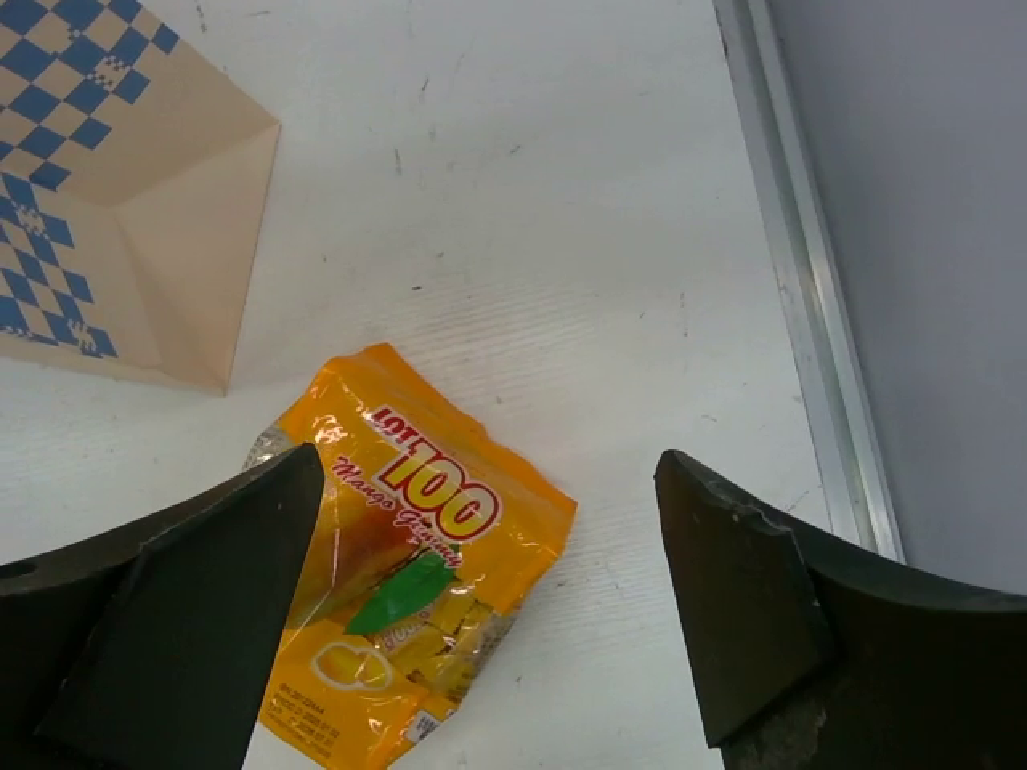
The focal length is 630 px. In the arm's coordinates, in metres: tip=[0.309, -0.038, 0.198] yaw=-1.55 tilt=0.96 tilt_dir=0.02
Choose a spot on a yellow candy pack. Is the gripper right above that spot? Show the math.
Yellow candy pack: at (440, 528)
Where the gripper would land: (501, 451)
Offset right in the image: about -0.024 m
Offset up in the image: about -0.032 m
Image right, in the arm's axes = (cos(yaw), sin(yaw)) = (cos(-1.55), sin(-1.55)) = (0.021, -1.000)
Image up, in the arm's axes = (-sin(yaw), cos(yaw)) = (1.000, 0.021)
Move = offset right * image right + offset up * image up = -0.024 * (0.021, -1.000) + (-0.032) * (1.000, 0.021) = (-0.033, 0.023) m
Target = tip + move = (0.309, -0.038) + (-0.033, 0.023) = (0.276, -0.015) m
Length of the move = sqrt((-0.033)^2 + 0.023^2) = 0.040 m
Lined up (within 0.02 m)? 0.040 >= 0.02, so no
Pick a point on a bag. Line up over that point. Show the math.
Bag: at (137, 156)
Where the gripper would land: (501, 451)
Offset right in the image: about -0.133 m
Offset up in the image: about 0.109 m
Image right, in the arm's axes = (cos(yaw), sin(yaw)) = (cos(-1.55), sin(-1.55)) = (0.021, -1.000)
Image up, in the arm's axes = (-sin(yaw), cos(yaw)) = (1.000, 0.021)
Move = offset right * image right + offset up * image up = -0.133 * (0.021, -1.000) + 0.109 * (1.000, 0.021) = (0.106, 0.135) m
Target = tip + move = (0.309, -0.038) + (0.106, 0.135) = (0.415, 0.097) m
Length of the move = sqrt(0.106^2 + 0.135^2) = 0.172 m
Lined up to begin with (within 0.02 m)? 0.172 >= 0.02, so no
